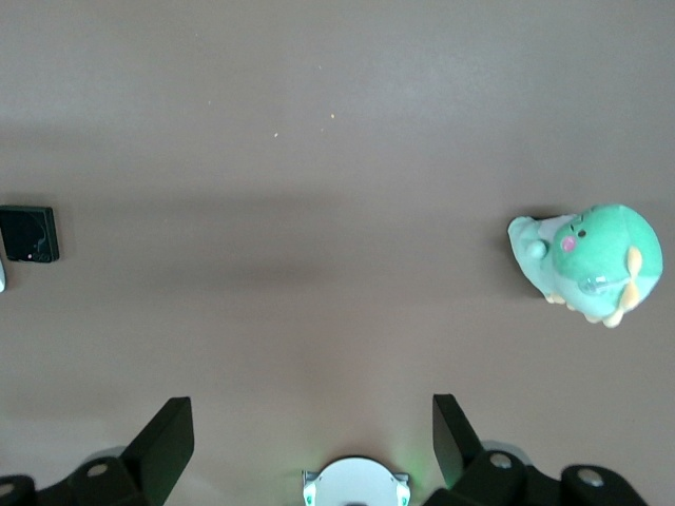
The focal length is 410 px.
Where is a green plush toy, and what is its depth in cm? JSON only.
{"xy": [594, 260], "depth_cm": 42.4}
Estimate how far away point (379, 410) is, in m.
0.683
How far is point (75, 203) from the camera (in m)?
0.600
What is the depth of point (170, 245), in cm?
61.3
